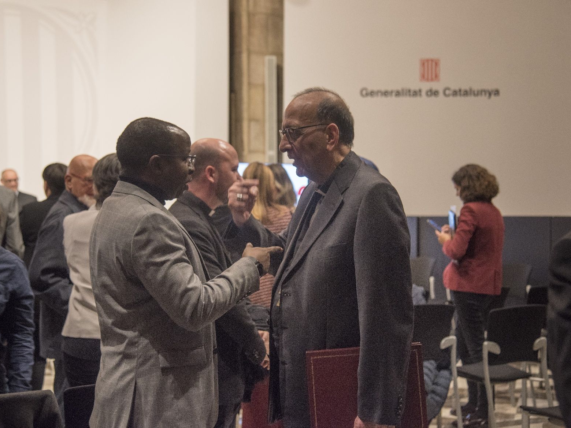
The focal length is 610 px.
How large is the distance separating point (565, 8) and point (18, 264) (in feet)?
17.0

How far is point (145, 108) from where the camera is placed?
582cm

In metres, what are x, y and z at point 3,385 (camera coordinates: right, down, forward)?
(-1.10, 0.67, 2.40)

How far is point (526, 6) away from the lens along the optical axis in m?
5.58

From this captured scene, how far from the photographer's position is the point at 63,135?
6392mm

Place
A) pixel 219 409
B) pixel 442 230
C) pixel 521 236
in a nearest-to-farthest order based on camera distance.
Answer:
pixel 219 409 < pixel 442 230 < pixel 521 236

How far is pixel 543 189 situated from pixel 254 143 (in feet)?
9.19

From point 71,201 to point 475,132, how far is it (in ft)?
12.4

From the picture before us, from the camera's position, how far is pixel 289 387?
1.91 meters

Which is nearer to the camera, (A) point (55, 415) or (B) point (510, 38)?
(A) point (55, 415)

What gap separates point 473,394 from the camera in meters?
4.84

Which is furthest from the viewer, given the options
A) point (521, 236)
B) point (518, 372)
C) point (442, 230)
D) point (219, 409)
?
point (521, 236)

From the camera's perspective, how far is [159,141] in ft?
6.17

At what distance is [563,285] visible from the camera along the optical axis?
104cm

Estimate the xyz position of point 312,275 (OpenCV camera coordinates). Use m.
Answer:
(0.08, 0.19, 1.87)

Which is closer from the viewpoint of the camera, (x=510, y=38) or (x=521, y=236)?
(x=510, y=38)

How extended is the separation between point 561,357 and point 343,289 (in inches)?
34.6

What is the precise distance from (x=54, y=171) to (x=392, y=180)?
3.00m

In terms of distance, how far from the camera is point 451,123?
5.71 meters

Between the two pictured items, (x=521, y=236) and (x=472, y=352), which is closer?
(x=472, y=352)

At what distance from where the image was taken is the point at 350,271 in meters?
1.86

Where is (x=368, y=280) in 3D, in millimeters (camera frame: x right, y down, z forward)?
(238, 192, 1765)

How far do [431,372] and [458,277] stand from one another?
125cm
